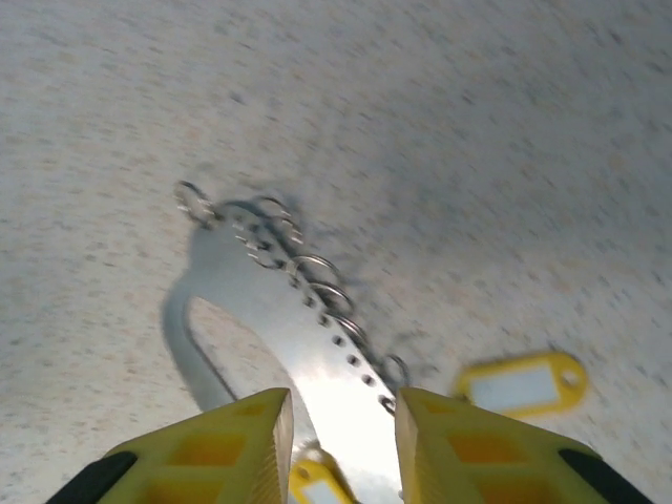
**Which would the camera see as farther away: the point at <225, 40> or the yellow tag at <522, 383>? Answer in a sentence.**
The point at <225, 40> is more distant.

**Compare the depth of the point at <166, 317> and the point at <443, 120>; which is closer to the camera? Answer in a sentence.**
The point at <443, 120> is nearer the lens.

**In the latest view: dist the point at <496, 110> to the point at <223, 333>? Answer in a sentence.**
They're about 149 mm apart.

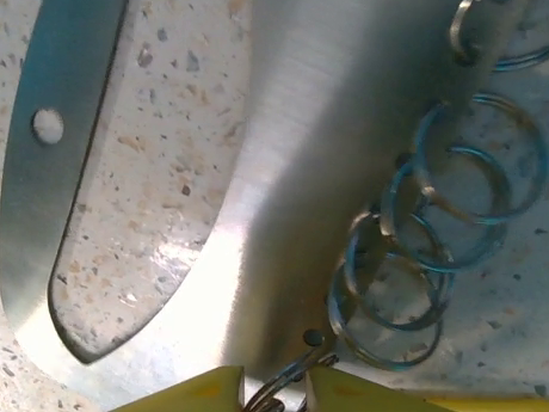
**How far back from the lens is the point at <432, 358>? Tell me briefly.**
Close to 98 mm.

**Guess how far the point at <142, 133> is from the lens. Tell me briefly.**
96 mm.

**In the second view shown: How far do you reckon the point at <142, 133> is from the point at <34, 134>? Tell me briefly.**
~26 mm

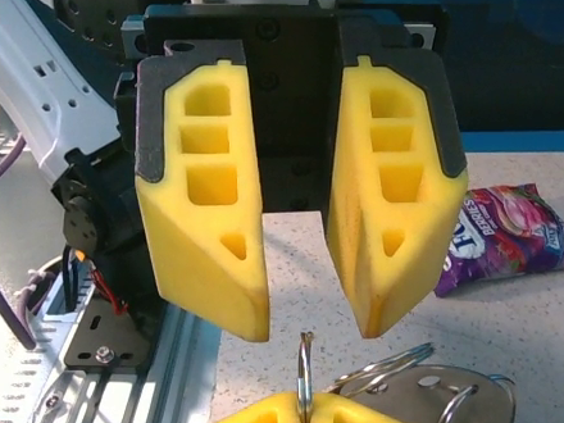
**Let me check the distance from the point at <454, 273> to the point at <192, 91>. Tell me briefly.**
Roughly 388 mm in a straight line.

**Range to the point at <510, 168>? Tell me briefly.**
Maybe 621 mm.

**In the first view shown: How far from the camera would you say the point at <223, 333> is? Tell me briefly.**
190 mm or so.

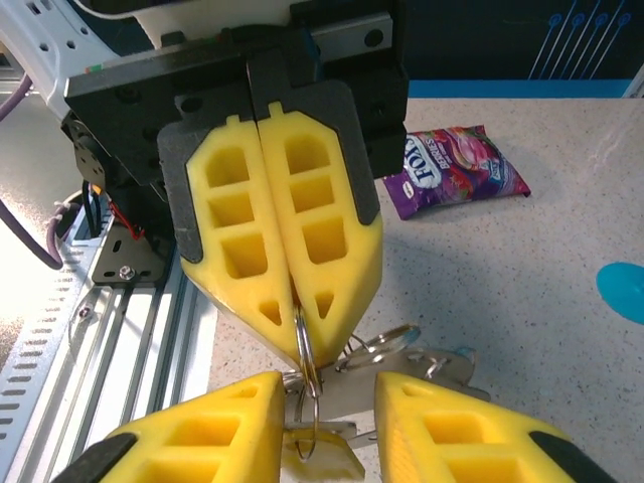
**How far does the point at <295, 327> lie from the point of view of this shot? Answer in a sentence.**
It's roughly 94 mm from the lens.

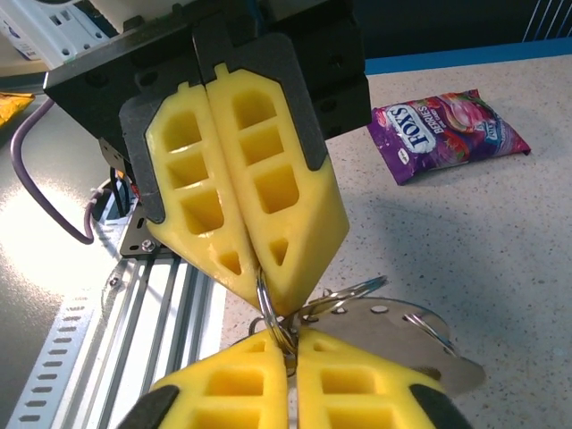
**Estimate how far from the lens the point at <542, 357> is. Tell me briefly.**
About 278 mm from the camera.

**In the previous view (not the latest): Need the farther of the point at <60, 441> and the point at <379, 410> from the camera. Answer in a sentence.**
The farther one is the point at <60, 441>.

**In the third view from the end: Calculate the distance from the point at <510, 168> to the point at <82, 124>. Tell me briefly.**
Roughly 498 mm.

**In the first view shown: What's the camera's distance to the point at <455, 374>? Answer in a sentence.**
The camera is 164 mm from the point at <455, 374>.

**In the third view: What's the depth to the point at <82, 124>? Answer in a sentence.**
The camera is 375 mm from the point at <82, 124>.

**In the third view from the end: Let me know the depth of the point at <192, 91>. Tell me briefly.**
Approximately 120 mm.

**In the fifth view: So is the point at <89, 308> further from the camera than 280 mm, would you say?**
Yes

